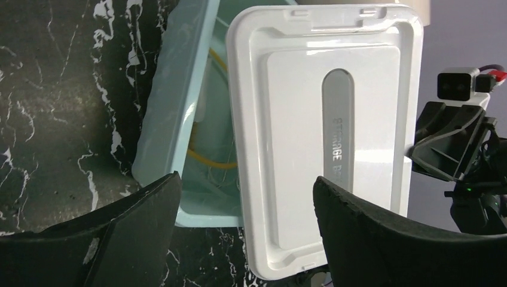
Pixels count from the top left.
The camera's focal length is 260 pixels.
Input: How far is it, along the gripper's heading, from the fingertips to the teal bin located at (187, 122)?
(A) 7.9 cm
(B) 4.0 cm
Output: A
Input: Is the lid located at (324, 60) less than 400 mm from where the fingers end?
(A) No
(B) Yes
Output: B
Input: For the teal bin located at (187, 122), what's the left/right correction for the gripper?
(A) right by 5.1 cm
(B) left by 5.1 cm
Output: B
